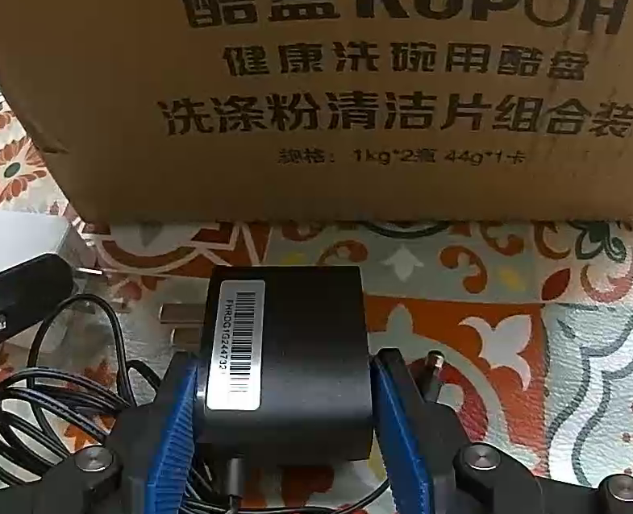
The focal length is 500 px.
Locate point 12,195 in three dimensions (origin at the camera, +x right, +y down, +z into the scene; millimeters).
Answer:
(-138, -27, 195)

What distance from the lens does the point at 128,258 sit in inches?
6.76

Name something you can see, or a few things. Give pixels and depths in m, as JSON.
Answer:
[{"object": "black power adapter", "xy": [289, 358], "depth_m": 0.112}, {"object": "tall cardboard box", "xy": [357, 21], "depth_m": 0.103}]

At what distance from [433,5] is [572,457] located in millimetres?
125

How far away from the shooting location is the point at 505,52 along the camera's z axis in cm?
10.7

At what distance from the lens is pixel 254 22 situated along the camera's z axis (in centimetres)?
10.4

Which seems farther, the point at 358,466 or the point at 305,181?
the point at 305,181

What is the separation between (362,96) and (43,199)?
5.89 inches

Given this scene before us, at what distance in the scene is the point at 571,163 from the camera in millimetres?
138

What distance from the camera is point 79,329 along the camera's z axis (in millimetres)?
156

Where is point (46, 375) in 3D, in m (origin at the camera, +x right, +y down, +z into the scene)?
(-0.075, 0.034, 0.121)

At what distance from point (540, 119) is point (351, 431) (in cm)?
9.5

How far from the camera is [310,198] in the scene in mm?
159

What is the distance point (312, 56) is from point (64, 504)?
4.19 inches

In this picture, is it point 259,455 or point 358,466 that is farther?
point 358,466

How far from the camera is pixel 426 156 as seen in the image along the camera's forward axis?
14.0 centimetres

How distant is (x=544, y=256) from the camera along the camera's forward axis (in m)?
0.16

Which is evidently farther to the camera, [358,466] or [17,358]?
[17,358]
